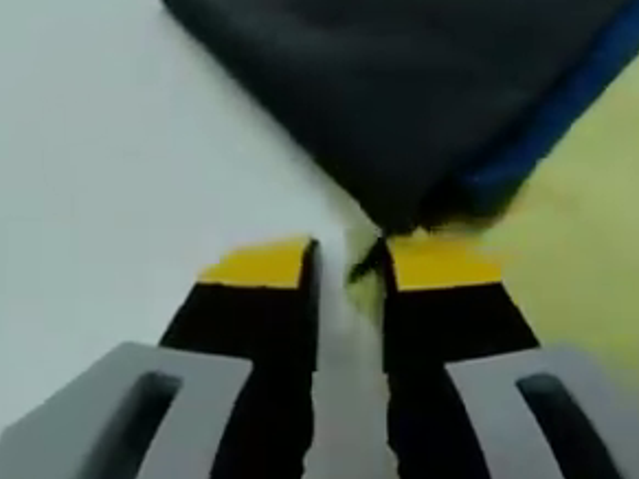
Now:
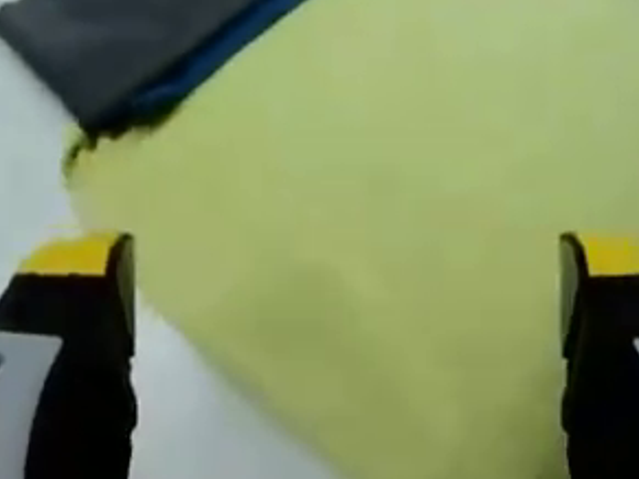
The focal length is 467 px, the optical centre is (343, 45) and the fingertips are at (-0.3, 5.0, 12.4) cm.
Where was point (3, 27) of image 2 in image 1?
[186, 7]
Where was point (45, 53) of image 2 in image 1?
[276, 61]
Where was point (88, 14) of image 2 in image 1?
[334, 17]
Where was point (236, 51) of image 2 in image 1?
[573, 120]
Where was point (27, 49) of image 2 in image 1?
[231, 46]
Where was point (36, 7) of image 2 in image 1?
out of view
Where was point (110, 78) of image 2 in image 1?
[408, 127]
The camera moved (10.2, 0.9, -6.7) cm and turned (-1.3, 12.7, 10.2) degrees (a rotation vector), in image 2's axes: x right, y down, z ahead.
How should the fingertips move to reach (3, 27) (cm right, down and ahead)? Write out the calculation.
In image 1: (186, 7)
Lens distortion: too large to triangulate
Estimated depth ≈ 24.5 cm
Right of the camera ≈ -22.2 cm
Down from the camera ≈ -1.2 cm
Offset = (right, down, depth) − fingertips = (-22.2, -1.2, 24.5) − (-0.3, 5.0, 12.4) = (-21.9, -6.2, 12.1) cm
Between the fingers? no
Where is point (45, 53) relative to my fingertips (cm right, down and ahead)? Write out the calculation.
In image 1: (276, 61)
Lens distortion: too large to triangulate
Estimated depth ≈ 22.7 cm
Right of the camera ≈ -17.1 cm
Down from the camera ≈ 0.5 cm
Offset = (right, down, depth) − fingertips = (-17.1, 0.5, 22.7) − (-0.3, 5.0, 12.4) = (-16.8, -4.5, 10.3) cm
Between the fingers? no
